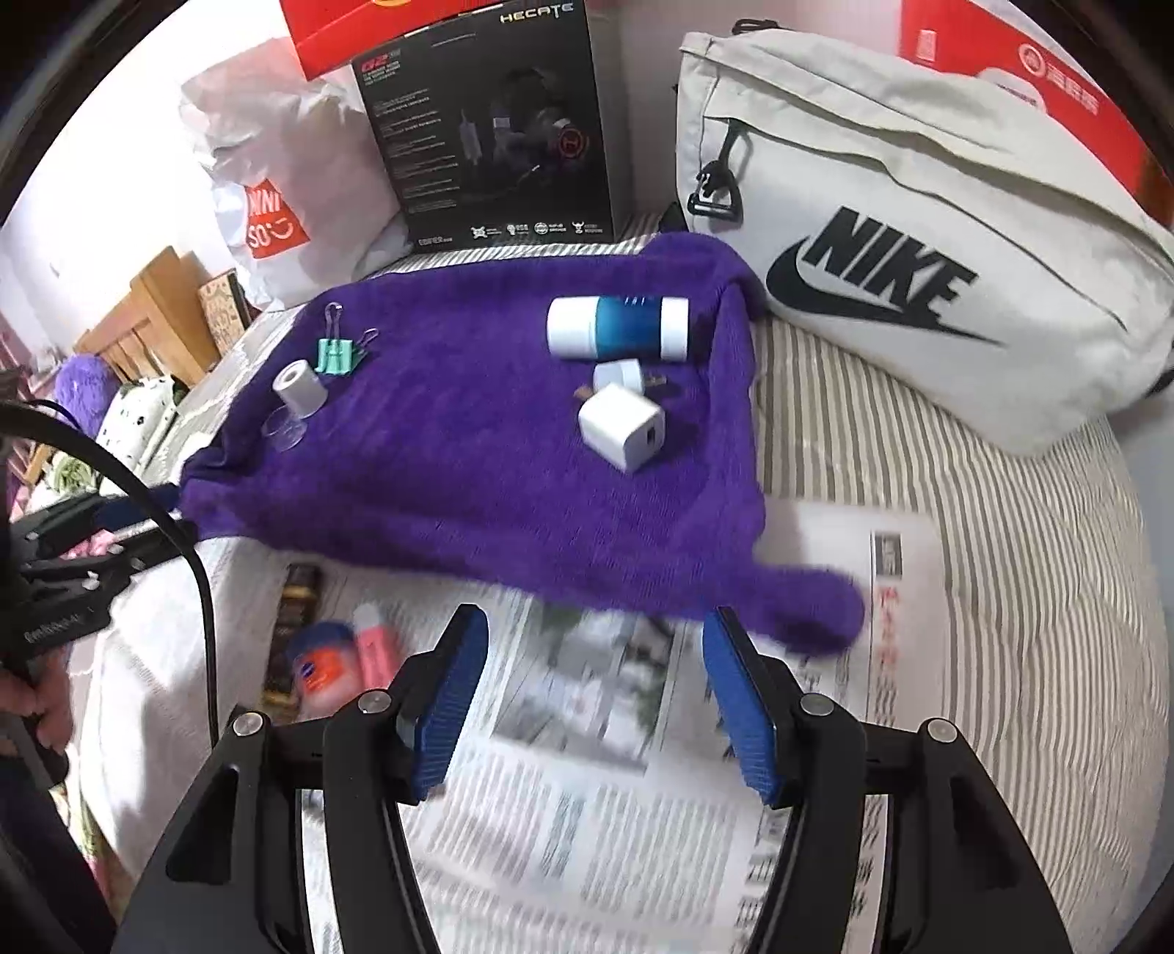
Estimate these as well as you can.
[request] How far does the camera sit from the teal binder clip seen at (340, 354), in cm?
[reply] It's 27.6 cm away.
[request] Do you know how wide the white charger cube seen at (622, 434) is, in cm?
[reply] It's about 4.0 cm across.
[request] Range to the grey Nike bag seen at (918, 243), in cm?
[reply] I'd say 15.5 cm.
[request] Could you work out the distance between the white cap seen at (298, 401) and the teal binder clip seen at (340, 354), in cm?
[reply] Around 4.7 cm, point to point.
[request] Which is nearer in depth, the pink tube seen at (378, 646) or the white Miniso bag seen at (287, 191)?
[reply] The pink tube, by the look of it.
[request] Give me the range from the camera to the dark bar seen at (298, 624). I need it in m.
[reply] I'd estimate 0.177 m.
